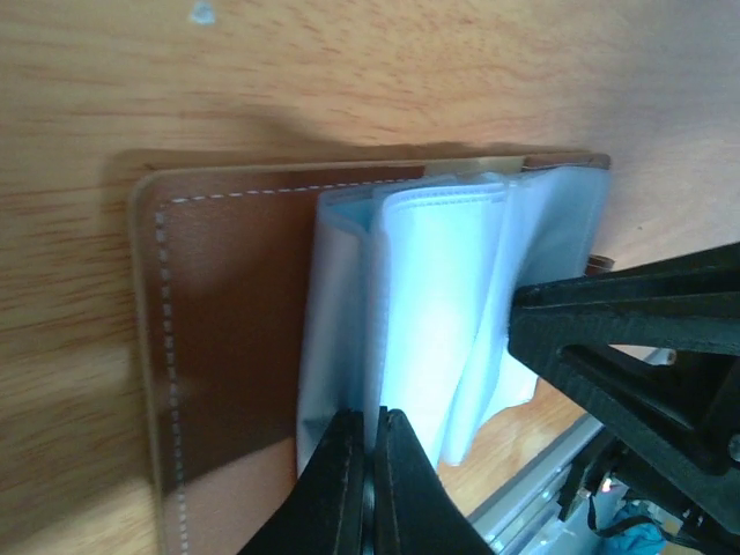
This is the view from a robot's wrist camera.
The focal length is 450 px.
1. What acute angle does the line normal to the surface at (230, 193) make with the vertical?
3°
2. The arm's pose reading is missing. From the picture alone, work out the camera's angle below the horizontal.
40°
